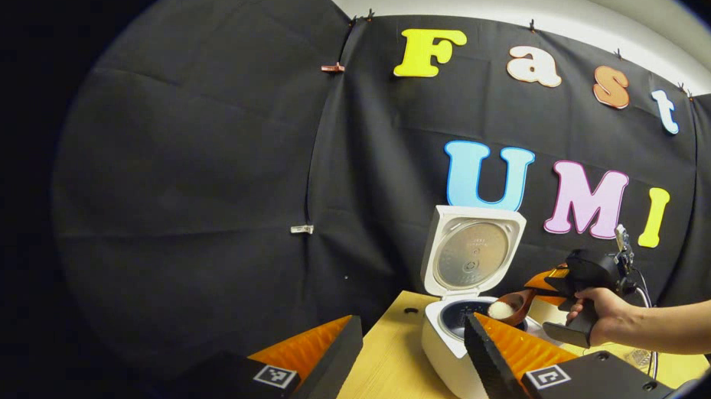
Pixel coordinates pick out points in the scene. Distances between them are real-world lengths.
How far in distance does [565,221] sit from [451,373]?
0.710 metres

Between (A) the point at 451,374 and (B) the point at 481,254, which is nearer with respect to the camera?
(A) the point at 451,374

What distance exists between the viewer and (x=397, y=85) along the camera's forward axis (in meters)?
0.861

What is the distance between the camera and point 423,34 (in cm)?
80.7

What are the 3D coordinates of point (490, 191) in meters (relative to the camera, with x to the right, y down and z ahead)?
(0.455, -0.034, 0.736)

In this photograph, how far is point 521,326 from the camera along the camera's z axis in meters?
0.356

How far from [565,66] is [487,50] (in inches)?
13.93

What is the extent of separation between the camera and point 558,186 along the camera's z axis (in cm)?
63.5

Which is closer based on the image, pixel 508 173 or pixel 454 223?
pixel 454 223

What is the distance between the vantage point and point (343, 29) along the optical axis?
0.889 meters

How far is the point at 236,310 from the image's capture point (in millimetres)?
624

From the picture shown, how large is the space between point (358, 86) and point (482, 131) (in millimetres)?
527

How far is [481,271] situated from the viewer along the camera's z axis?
0.503m

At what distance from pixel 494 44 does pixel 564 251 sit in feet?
3.255

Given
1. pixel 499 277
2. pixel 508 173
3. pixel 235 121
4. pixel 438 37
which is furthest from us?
pixel 438 37

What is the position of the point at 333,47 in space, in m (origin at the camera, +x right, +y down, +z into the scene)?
(-0.140, -0.745, 0.875)

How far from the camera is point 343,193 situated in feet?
3.009

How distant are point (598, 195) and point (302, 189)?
1.099 m

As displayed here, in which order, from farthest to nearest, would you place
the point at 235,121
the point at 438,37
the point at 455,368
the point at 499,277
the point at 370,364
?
1. the point at 438,37
2. the point at 235,121
3. the point at 499,277
4. the point at 370,364
5. the point at 455,368

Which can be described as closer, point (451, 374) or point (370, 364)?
point (451, 374)

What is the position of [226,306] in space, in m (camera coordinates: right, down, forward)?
(-0.405, 0.345, 0.599)

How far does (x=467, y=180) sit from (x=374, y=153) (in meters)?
0.350

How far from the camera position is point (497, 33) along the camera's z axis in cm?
68.9
